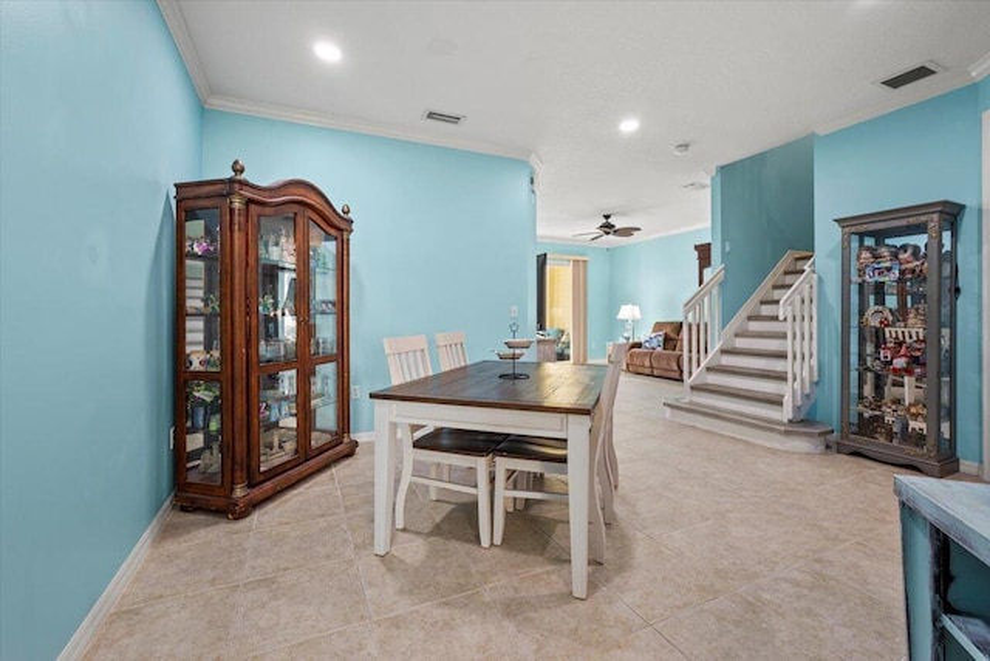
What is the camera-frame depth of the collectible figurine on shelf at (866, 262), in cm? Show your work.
Edge pixels: (868, 245), (862, 277)
Physical span across the view ≈ 24.3 cm
Span in pixels = √((868 − 862)² + (277 − 245)²) = 33 px
Focal length ≈ 430 px
Distance = focal length × physical span ÷ span in pixels = 430 × 24.3 ÷ 33 = 316.6 cm
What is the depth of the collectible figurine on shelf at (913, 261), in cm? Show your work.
Edge pixels: (910, 243), (910, 279)
Physical span across the view ≈ 25.1 cm
Span in pixels = 279 − 243 = 36 px
Distance = focal length × physical span ÷ span in pixels = 430 × 25.1 ÷ 36 = 299.8 cm
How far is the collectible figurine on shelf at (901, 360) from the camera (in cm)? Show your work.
Edge pixels: (903, 343), (898, 374)
Physical span across the view ≈ 22.7 cm
Span in pixels = √((903 − 898)² + (374 − 343)²) = 31 px
Distance = focal length × physical span ÷ span in pixels = 430 × 22.7 ÷ 31 = 314.9 cm
